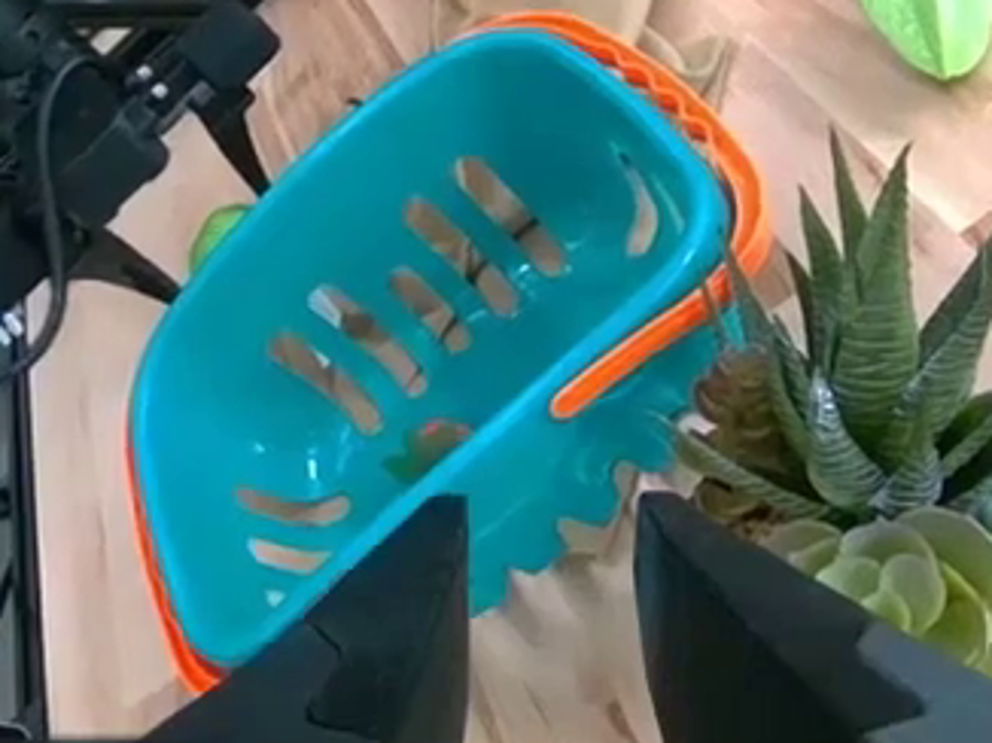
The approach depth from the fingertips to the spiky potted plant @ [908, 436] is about 98 millimeters.
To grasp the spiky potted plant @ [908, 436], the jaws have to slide right.
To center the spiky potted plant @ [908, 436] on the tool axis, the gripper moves 84 millimeters right and 33 millimeters down.
